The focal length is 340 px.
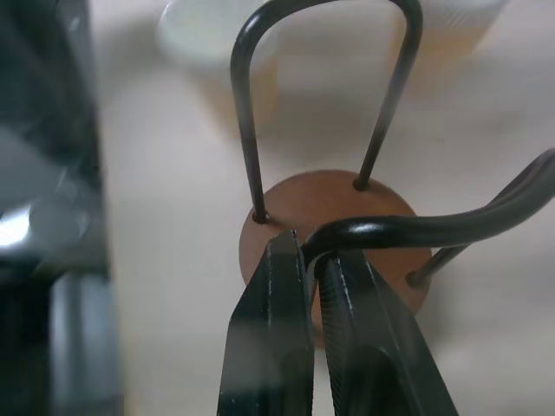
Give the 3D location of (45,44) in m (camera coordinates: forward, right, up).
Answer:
(0.906, -0.610, 0.439)

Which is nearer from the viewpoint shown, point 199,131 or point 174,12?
point 174,12

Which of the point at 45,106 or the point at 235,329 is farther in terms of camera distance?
the point at 45,106

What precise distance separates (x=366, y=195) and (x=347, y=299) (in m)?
0.10

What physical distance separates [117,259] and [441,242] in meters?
0.23

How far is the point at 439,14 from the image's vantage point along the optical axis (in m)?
0.22

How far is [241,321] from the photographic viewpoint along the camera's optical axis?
65 mm

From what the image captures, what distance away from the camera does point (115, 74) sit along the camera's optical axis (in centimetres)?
30.7

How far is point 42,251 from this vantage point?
1.285 ft

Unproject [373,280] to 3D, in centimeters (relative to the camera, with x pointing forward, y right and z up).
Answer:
(6.9, 2.0, -1.5)

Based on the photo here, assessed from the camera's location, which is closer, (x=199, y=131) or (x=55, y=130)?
(x=199, y=131)

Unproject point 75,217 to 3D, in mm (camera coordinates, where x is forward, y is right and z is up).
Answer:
(414, -241, -12)

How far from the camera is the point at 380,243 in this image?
7.2cm

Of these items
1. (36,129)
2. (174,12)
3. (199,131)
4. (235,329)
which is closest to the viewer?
(235,329)

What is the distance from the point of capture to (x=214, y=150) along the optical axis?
0.27m

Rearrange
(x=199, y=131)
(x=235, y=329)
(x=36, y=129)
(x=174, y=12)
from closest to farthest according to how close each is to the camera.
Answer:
1. (x=235, y=329)
2. (x=174, y=12)
3. (x=199, y=131)
4. (x=36, y=129)

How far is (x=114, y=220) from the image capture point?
25.4 cm

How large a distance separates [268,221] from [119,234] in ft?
0.47

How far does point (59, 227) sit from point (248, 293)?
41.6 cm

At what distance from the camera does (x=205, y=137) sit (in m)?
0.27

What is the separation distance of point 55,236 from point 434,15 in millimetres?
432

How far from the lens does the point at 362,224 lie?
74 millimetres
